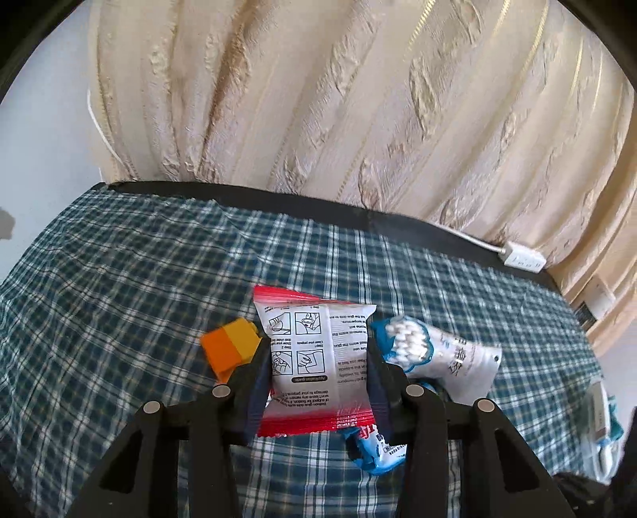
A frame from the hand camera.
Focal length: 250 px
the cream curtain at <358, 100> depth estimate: 27.8 cm
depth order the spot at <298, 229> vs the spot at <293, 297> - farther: the spot at <298, 229>
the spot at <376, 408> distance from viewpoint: 8.6 cm
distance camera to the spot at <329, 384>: 10.2 cm
